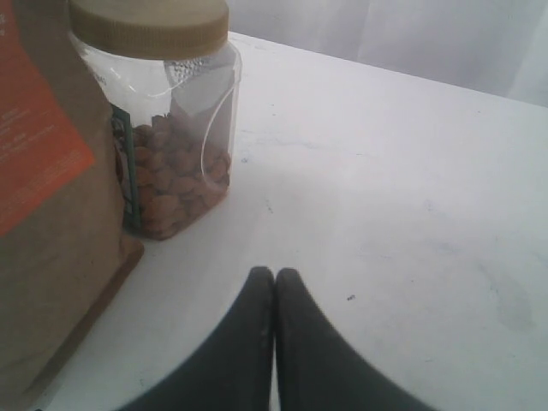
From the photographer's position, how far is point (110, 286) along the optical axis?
27.4 cm

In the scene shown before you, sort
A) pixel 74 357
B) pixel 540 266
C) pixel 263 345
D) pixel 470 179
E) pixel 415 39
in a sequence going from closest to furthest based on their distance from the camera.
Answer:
pixel 263 345
pixel 74 357
pixel 540 266
pixel 470 179
pixel 415 39

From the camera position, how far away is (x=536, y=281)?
345mm

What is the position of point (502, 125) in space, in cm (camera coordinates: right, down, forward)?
(29.4, -8.0, 54.8)

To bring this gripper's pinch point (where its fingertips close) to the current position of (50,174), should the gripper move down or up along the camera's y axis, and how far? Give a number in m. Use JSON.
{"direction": "up", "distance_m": 0.039}

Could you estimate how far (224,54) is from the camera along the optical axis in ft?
0.90

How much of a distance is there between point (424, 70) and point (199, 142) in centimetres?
54.5

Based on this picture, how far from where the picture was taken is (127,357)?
250 mm

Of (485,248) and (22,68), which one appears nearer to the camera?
(22,68)

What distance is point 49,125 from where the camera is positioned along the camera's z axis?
20.6 centimetres

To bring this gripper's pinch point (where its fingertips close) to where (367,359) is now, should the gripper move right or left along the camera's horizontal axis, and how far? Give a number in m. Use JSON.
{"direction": "right", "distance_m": 0.061}

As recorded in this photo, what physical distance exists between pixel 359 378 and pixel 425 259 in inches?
11.89

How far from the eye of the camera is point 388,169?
0.44 metres

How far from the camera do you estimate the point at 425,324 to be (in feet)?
0.98

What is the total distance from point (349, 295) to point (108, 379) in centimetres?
16.6

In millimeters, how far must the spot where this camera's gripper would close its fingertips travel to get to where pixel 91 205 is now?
149

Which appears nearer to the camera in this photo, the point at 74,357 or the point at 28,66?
the point at 28,66

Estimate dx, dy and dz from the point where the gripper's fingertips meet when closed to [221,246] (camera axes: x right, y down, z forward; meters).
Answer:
(-0.039, 0.013, 0.205)

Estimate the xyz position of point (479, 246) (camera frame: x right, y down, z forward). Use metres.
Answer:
(0.179, 0.050, 0.368)

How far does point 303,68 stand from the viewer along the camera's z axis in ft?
1.96

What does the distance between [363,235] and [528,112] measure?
0.39 m

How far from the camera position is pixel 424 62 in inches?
27.82

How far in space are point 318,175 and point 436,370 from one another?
0.20 meters

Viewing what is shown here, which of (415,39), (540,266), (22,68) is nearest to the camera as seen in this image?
(22,68)

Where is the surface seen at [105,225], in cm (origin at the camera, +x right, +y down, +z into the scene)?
(-9.8, 2.2, 24.9)

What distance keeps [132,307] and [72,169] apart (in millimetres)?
106

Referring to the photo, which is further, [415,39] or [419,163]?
[415,39]
